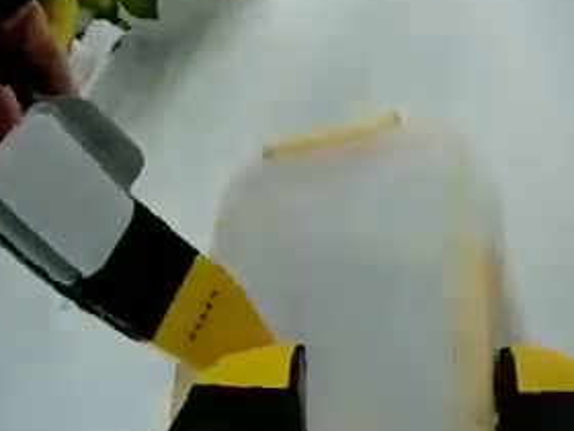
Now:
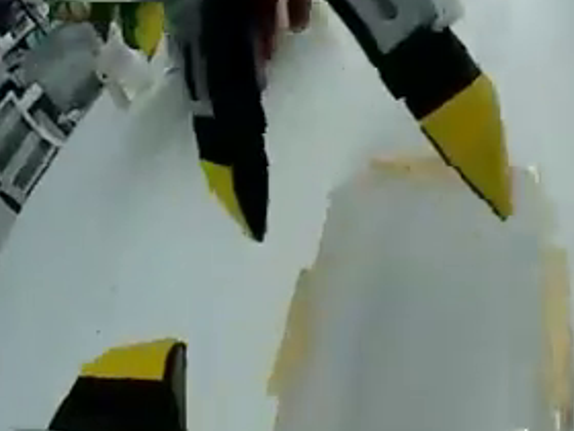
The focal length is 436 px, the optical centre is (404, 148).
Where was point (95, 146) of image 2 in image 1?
hidden
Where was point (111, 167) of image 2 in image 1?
hidden
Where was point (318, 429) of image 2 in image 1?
out of view
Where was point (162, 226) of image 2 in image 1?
hidden
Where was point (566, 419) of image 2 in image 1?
out of view
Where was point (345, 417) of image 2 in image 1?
out of view
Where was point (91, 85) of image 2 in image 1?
hidden
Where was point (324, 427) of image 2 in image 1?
out of view
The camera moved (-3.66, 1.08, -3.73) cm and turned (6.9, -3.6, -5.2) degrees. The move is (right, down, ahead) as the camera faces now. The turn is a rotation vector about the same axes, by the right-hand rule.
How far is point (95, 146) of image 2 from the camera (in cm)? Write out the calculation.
Match in image 1: hidden, so can't triangulate
Estimated depth ~ 66.0 cm
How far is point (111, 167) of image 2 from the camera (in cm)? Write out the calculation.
Match in image 1: hidden, so can't triangulate
Estimated depth ~ 55.8 cm
